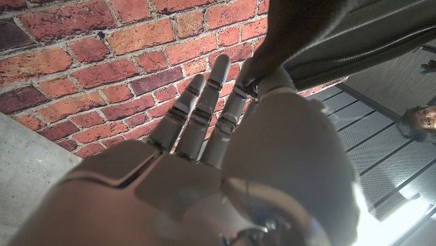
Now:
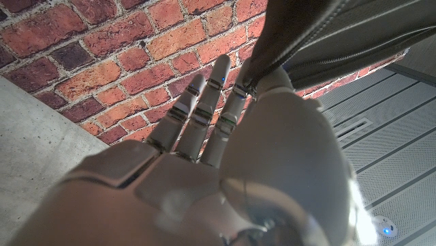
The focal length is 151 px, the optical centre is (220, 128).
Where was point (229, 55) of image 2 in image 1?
[199, 59]
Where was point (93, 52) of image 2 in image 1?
[34, 34]
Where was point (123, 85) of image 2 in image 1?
[75, 76]
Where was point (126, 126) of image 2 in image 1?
[78, 122]
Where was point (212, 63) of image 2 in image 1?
[182, 65]
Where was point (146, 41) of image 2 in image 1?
[106, 32]
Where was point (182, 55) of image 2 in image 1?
[148, 52]
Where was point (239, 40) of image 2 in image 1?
[209, 46]
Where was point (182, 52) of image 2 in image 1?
[149, 50]
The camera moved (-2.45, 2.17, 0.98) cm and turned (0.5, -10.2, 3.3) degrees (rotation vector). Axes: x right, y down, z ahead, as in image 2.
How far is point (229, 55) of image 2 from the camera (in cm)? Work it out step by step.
Match in image 1: (199, 59)
Lens distortion: small, but non-square pixels can throw off triangulation
Estimated depth ≈ 56.2 cm
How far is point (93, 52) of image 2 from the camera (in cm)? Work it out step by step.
Match in image 1: (34, 34)
Lens distortion: small, but non-square pixels can throw off triangulation
Estimated depth ≈ 44.8 cm
